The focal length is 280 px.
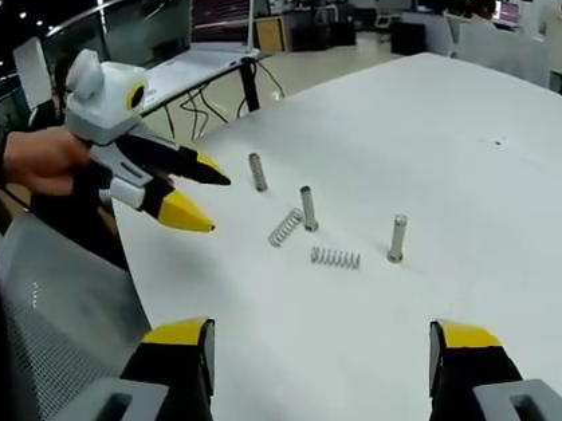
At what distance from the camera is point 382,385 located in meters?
0.19

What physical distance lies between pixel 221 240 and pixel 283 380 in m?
0.19

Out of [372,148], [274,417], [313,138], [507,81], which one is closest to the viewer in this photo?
[274,417]

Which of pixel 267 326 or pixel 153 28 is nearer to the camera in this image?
pixel 267 326

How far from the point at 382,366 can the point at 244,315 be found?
0.454 feet

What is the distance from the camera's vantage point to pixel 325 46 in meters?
4.36

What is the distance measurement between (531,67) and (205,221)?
4.376ft

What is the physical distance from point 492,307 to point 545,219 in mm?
175

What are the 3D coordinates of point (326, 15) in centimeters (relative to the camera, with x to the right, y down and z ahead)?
(75.2, -367.3, 439.0)

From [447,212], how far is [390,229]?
81 millimetres

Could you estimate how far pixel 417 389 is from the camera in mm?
176

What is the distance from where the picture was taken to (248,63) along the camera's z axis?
0.49 metres

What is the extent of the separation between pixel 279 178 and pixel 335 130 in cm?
16.6

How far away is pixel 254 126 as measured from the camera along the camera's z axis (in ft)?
1.90

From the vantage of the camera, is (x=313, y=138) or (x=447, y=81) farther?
(x=447, y=81)

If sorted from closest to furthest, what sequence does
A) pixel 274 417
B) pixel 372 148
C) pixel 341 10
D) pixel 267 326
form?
pixel 274 417 → pixel 267 326 → pixel 372 148 → pixel 341 10

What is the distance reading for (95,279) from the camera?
0.926 ft

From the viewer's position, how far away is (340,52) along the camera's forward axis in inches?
163.22

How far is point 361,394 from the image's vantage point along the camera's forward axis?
187 mm

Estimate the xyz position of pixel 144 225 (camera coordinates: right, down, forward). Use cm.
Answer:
(-21.2, 2.5, 40.3)

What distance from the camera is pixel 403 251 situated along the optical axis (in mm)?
283

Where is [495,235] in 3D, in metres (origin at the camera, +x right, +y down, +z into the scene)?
(0.250, 0.032, 0.264)

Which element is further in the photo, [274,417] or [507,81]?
[507,81]
